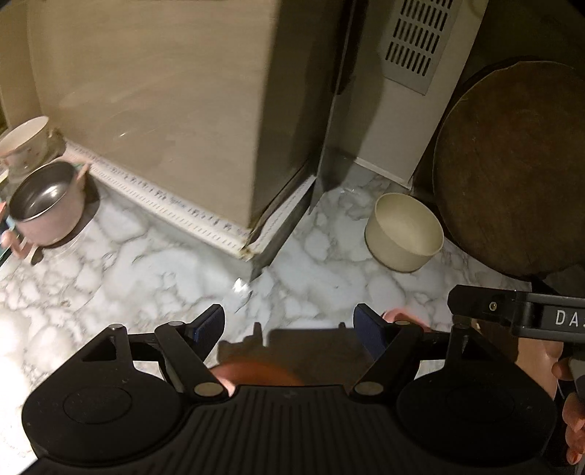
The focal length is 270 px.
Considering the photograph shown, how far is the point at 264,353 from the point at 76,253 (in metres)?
0.279

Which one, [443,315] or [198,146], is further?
[443,315]

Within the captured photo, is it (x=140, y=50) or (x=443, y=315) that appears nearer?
(x=140, y=50)

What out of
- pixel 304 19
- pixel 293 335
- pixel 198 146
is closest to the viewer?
pixel 304 19

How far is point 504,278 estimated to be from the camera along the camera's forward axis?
395mm

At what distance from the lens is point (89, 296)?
257 mm

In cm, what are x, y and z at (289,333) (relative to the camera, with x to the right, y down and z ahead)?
(0.0, 9.8, 28.2)

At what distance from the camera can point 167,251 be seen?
0.318m

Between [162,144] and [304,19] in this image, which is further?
[162,144]

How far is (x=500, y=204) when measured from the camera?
319 mm

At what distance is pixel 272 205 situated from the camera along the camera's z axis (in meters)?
0.299

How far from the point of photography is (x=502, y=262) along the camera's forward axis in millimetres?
379

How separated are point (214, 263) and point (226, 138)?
0.157 metres

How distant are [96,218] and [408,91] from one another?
0.478m

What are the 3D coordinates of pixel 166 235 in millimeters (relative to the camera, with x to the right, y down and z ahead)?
(-153, -9, 319)

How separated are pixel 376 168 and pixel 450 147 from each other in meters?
0.130

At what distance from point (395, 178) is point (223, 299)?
0.314 meters

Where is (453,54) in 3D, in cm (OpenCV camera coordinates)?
(21.0, -24.0, 23.9)

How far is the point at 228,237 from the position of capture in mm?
276

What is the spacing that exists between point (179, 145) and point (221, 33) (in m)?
0.115

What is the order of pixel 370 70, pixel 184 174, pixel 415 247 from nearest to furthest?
1. pixel 184 174
2. pixel 370 70
3. pixel 415 247

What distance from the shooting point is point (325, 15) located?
165 mm

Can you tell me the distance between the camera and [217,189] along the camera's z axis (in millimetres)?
242
